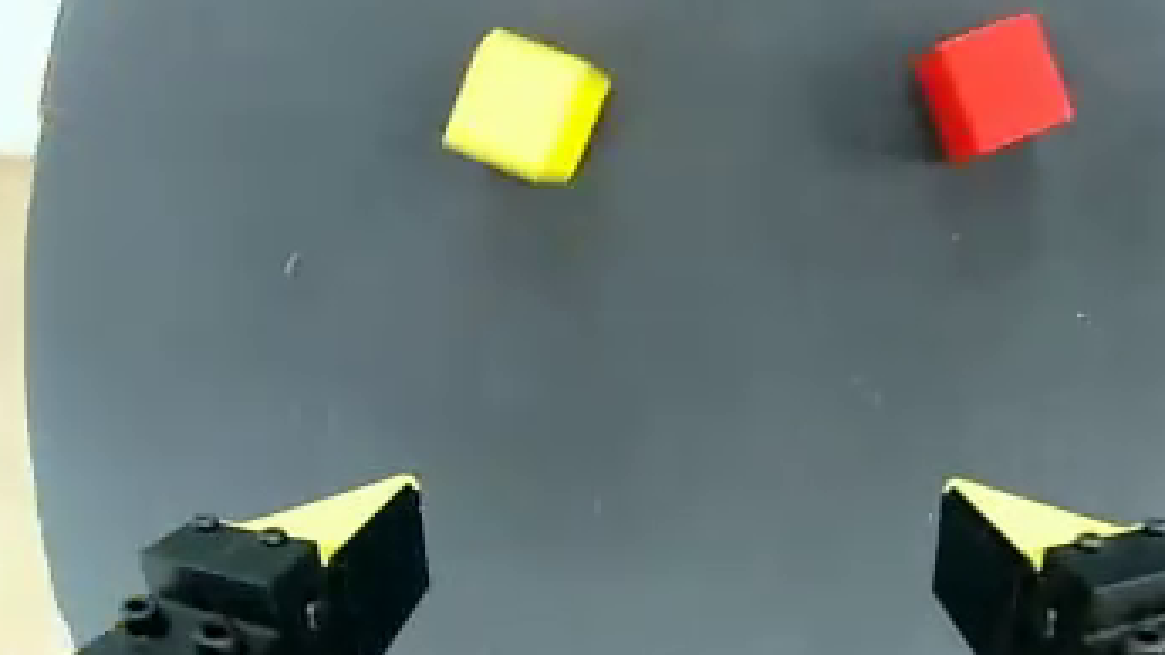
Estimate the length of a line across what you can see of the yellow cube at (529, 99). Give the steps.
Actual size ~ 3.4 cm
Edge pixels: (503, 167), (550, 48)
Size in the image = sqrt((550 - 503)**2 + (167 - 48)**2) = 128 px
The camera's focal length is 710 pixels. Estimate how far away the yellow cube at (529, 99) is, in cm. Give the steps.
Distance from the camera = focal length * actual size / size in the image = 710 * 3.4 / 128 = 18.9 cm
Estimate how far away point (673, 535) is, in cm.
21.5
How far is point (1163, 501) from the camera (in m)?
0.192
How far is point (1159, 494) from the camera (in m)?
0.192
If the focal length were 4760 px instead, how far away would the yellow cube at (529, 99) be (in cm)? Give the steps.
Distance from the camera = focal length * actual size / size in the image = 4760 * 3.4 / 128 = 126.4 cm
